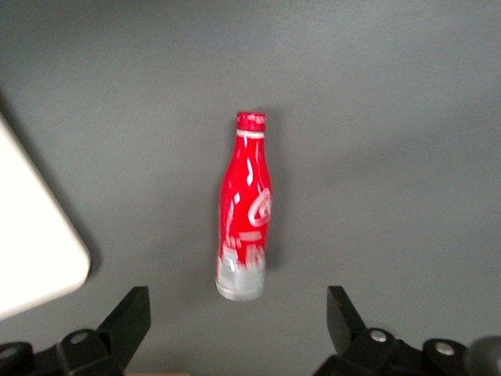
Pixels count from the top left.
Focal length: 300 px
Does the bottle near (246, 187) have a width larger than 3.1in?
nope

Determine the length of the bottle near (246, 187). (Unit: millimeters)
186

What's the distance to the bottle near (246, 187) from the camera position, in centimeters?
27.8

